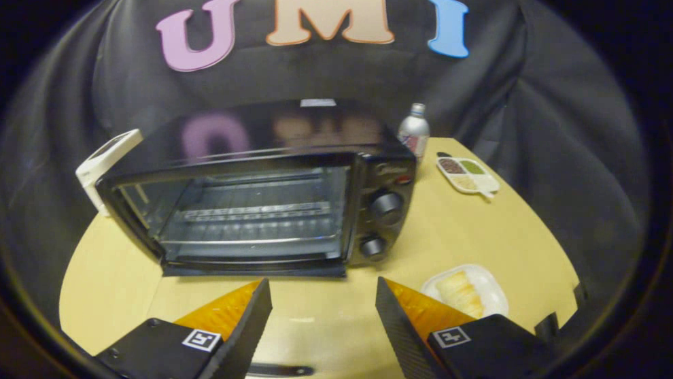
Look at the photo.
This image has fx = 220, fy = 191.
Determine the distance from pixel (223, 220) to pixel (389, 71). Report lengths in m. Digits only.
0.634
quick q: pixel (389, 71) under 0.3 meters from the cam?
nope
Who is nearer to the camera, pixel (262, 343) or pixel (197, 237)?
pixel (262, 343)
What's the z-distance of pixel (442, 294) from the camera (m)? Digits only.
0.252
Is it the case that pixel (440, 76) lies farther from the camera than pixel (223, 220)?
yep
